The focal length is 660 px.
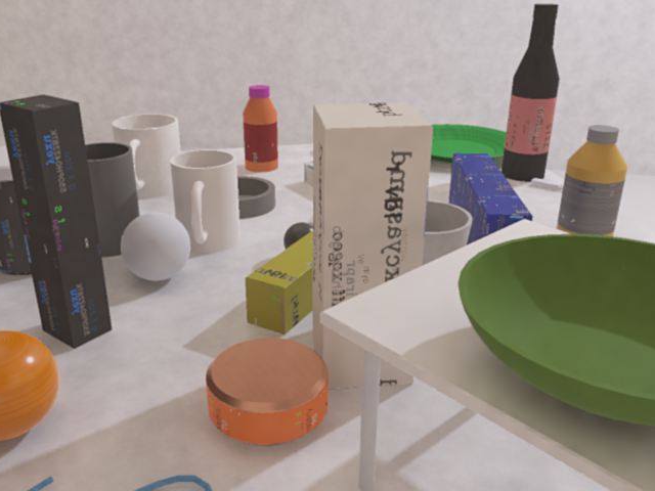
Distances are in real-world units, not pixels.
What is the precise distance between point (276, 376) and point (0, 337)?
0.603 ft

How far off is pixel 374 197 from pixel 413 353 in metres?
0.139

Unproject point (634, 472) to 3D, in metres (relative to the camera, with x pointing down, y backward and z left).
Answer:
(0.085, -0.251, -0.115)

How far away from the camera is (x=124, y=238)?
61.9 cm

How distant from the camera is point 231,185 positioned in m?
0.695

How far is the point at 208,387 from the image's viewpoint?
44.1 cm

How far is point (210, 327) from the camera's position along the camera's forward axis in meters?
0.568

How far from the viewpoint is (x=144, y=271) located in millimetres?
617

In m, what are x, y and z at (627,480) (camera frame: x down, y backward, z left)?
(0.087, -0.247, -0.111)

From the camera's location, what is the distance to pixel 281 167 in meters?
0.981

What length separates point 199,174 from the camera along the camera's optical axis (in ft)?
2.196

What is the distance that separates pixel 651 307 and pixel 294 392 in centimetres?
21.7

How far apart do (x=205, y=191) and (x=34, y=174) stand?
0.218 metres

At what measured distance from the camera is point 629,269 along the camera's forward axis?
356mm

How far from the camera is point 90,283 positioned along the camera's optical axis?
20.89 inches

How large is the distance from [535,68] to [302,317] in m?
0.508

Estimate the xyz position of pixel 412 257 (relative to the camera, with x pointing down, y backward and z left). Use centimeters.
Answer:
(0.8, -45.4, -5.8)

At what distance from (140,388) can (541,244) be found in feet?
1.004
